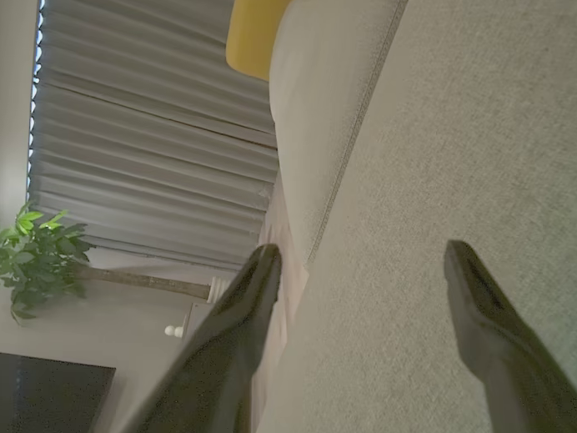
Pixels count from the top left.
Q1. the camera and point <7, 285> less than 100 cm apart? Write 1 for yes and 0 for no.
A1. 0

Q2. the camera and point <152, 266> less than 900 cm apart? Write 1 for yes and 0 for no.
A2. 1

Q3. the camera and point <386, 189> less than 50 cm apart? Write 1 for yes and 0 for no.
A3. 1

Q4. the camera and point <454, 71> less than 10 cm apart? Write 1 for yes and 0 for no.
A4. 0

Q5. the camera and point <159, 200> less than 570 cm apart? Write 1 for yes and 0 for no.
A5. 1

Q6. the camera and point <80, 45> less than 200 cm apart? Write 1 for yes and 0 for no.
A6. 0

